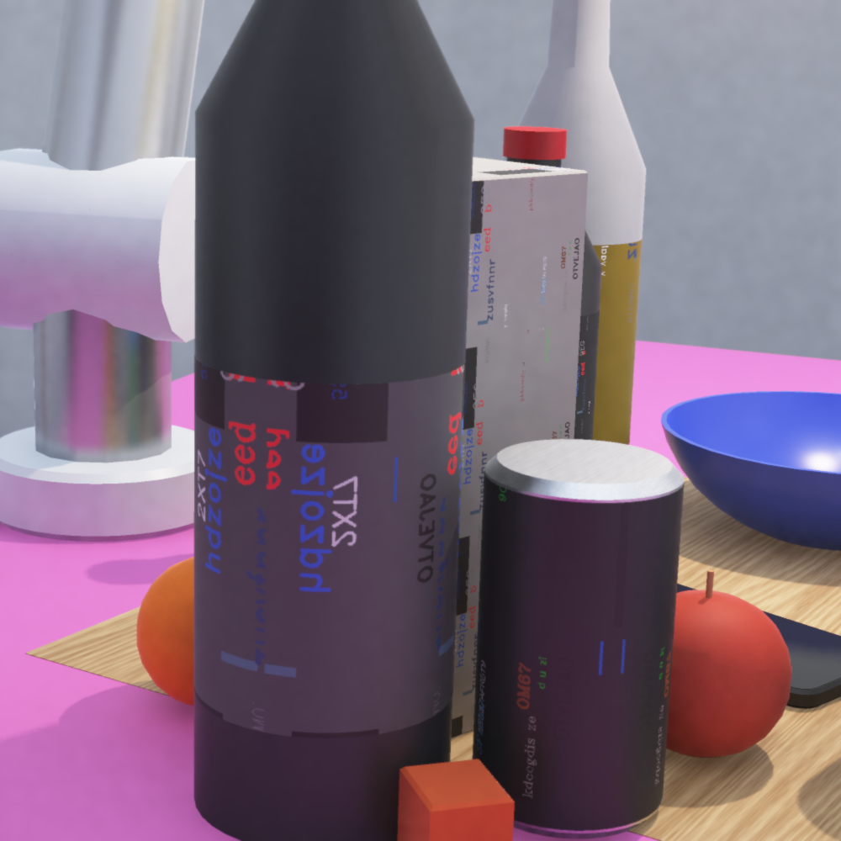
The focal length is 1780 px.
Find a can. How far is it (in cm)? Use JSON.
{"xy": [577, 632], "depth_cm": 56.9}
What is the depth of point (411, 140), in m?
0.529
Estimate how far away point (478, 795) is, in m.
0.557
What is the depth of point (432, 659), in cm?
57.9
